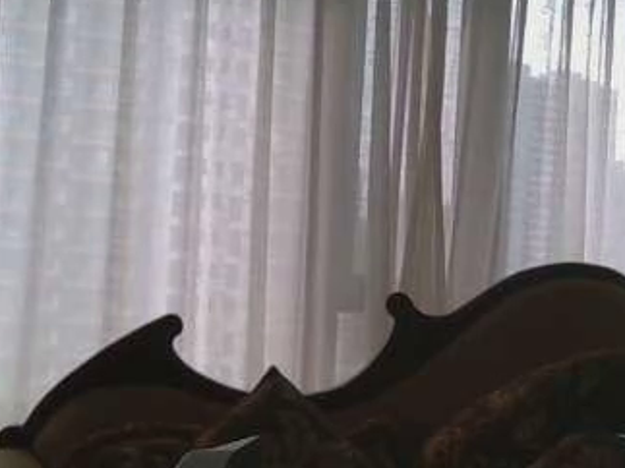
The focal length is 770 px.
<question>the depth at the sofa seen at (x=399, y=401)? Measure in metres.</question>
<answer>Around 1.828 m.</answer>
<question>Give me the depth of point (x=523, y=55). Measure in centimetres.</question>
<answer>Around 264.1 cm.</answer>
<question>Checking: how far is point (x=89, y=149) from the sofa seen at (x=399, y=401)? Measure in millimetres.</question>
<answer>Around 1200 mm.</answer>
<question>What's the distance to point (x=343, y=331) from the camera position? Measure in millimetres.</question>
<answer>Around 2465 mm.</answer>
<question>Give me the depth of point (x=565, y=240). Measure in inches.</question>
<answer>Around 104.0 in.</answer>
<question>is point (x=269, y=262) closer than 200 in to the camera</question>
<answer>Yes.</answer>
